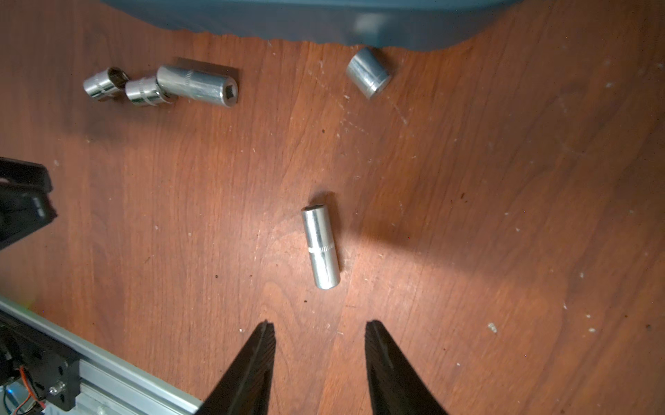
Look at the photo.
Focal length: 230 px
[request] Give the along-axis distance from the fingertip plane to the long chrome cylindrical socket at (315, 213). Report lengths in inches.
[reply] 2.3 in from the fingertips.
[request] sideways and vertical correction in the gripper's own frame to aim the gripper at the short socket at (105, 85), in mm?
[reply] To center the short socket at (105, 85) on the tool axis, the gripper moves 153 mm to the left and 85 mm up.
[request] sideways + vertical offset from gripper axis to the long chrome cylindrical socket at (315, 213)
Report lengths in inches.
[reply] Move 0.3 in to the left and 0.9 in up.
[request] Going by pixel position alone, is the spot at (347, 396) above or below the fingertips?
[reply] The spot at (347, 396) appears below the fingertips in the picture.
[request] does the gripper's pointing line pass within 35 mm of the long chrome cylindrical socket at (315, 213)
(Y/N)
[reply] Y
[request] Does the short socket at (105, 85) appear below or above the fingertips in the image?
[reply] The short socket at (105, 85) appears above the fingertips in the image.
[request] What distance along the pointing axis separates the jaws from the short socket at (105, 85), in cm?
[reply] Around 11.4 cm forward.
